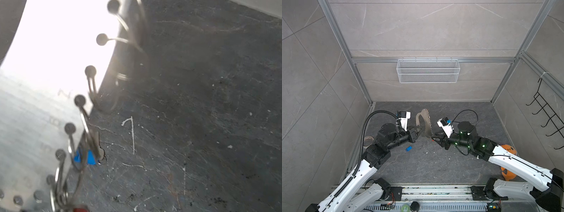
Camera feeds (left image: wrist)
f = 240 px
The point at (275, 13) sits 61.4cm from the camera.
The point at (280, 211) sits 37.7cm from the camera.
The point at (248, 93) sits 48.0cm from the camera.
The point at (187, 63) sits 52.4cm from the camera.
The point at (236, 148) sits 42.4cm from the camera.
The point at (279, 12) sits 60.9cm from the camera.
